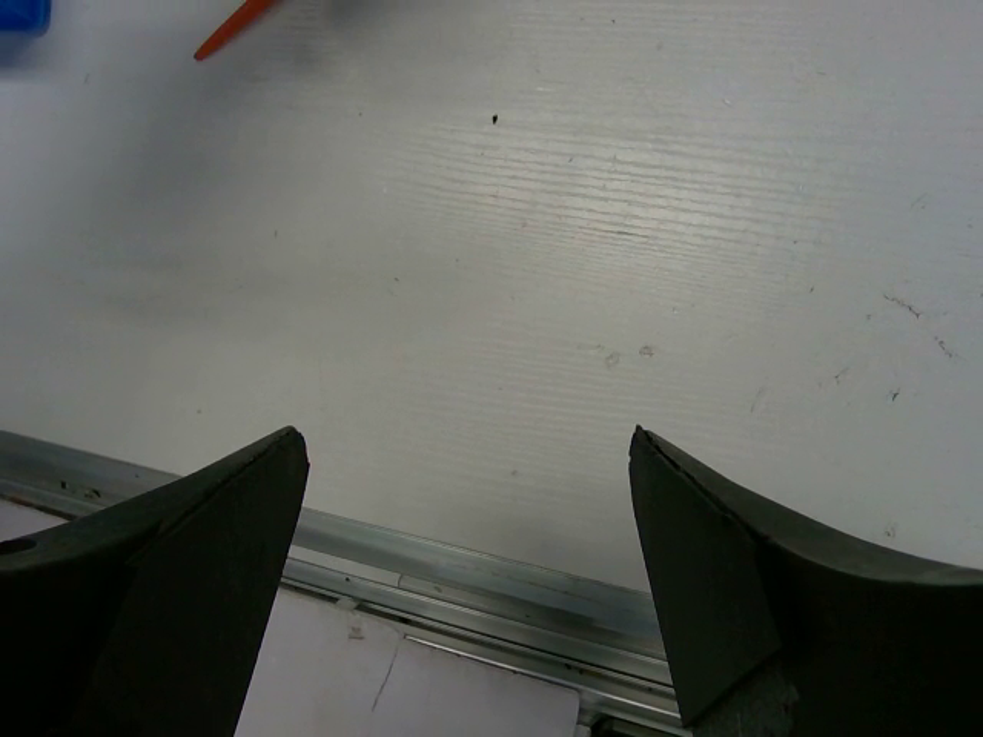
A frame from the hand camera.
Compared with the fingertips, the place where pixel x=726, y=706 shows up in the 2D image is lower.
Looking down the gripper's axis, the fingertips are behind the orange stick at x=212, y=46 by 24.0cm.
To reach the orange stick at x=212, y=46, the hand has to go left.
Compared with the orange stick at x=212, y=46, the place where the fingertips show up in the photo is lower.
